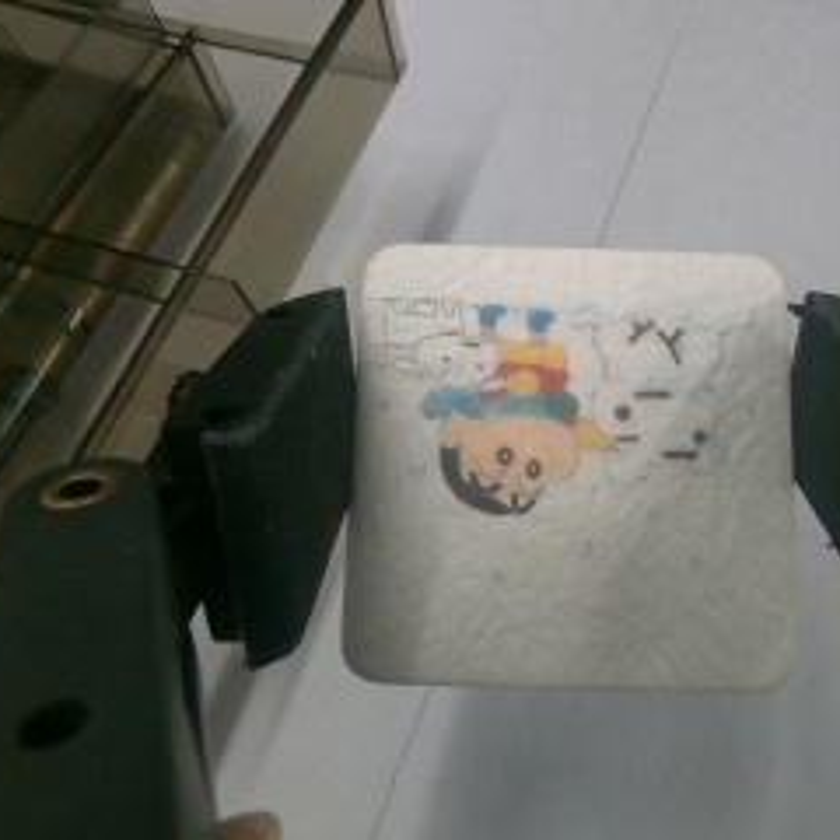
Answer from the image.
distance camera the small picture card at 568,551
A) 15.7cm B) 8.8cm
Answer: B) 8.8cm
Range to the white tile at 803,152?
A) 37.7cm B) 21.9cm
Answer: B) 21.9cm
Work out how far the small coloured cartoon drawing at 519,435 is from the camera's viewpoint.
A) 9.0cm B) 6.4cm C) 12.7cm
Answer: A) 9.0cm
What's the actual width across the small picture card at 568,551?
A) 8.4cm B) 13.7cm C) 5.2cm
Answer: C) 5.2cm
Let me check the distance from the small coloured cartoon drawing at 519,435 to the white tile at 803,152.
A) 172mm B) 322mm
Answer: A) 172mm
